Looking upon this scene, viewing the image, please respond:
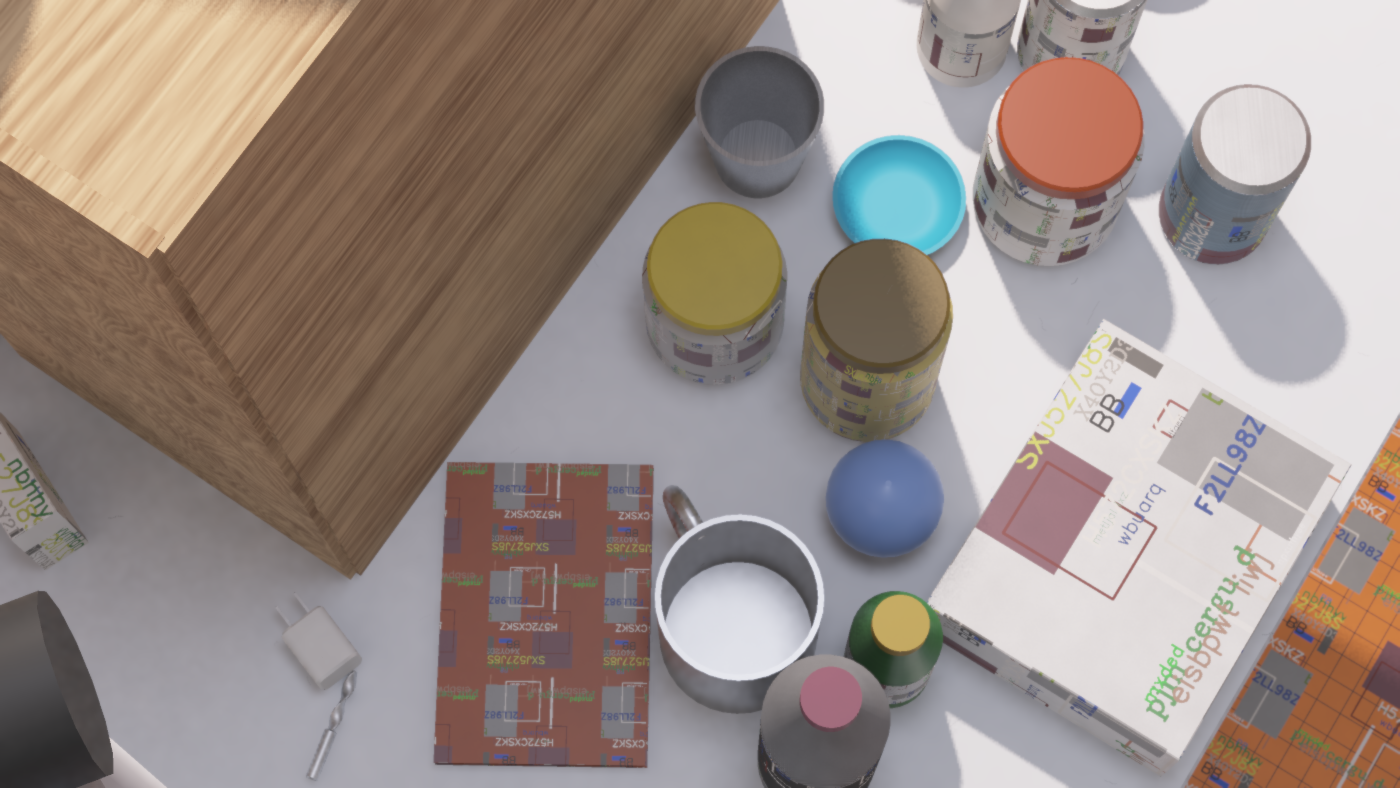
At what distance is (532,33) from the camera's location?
1179 millimetres

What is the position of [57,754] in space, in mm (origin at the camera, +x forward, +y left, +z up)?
(697, 175, -98)

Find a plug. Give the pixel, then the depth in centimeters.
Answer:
[320, 646], 142.4 centimeters

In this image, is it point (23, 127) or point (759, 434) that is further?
point (759, 434)

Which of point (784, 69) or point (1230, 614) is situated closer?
point (1230, 614)

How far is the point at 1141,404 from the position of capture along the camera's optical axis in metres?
1.427

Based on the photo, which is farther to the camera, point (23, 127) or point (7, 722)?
point (23, 127)

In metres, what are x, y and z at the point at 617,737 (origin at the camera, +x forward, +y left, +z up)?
(1.427, 0.046, -0.192)

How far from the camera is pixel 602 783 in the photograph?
1429mm

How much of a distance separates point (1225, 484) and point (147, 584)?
0.613 meters

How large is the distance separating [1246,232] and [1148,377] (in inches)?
4.23

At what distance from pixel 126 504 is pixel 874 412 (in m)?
0.436

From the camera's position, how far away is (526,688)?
1435 mm

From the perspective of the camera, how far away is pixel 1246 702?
2.278 metres

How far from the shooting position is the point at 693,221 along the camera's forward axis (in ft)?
4.653

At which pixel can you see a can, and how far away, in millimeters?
[1234, 173], 1401 millimeters

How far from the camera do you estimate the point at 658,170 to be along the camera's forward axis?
153.5 cm

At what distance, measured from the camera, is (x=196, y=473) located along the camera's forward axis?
4.830ft

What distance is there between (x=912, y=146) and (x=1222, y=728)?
0.934m
